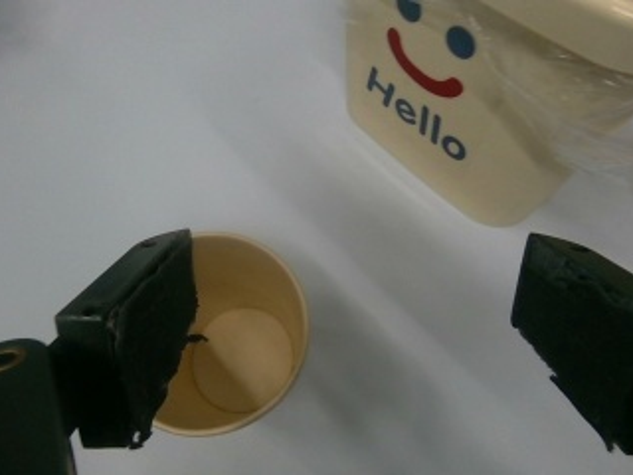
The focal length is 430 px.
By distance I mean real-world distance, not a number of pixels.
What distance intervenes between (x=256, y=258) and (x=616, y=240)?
0.691 ft

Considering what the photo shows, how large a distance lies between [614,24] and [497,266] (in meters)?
0.14

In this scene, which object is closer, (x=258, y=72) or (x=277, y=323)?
(x=277, y=323)

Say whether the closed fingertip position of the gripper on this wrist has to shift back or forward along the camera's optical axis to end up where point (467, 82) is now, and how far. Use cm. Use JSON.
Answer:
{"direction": "forward", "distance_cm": 6.9}

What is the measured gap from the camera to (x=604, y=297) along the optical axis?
7.3 centimetres

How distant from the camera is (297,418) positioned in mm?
213

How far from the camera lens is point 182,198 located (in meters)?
0.27

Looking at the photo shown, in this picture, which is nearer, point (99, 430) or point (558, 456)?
point (99, 430)

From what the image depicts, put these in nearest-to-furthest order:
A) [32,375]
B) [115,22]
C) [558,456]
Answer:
[32,375] < [558,456] < [115,22]

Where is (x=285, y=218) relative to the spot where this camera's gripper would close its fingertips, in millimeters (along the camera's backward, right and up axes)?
(-146, -26, 18)

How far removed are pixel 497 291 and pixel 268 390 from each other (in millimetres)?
134

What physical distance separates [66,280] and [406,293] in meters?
0.19

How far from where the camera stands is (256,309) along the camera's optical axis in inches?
9.11

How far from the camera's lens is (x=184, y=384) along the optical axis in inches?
8.24

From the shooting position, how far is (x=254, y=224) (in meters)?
0.26

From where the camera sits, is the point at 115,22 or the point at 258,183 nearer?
the point at 258,183

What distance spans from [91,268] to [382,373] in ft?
0.57

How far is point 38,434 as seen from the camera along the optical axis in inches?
1.94

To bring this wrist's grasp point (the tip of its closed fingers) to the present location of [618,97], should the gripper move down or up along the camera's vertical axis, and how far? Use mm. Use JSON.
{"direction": "up", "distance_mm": 52}

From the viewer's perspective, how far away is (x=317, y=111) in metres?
0.29

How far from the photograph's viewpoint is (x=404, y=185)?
0.27m

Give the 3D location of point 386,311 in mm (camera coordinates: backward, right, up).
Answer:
(-234, 38, -40)

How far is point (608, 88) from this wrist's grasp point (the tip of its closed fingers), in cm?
10.6

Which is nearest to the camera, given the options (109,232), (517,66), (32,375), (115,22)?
(32,375)

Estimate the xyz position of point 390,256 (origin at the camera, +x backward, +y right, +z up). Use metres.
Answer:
(-0.248, 0.042, -0.011)

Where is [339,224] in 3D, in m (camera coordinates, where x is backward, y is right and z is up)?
(-0.257, 0.013, 0.008)

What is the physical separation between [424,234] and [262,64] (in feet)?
0.56
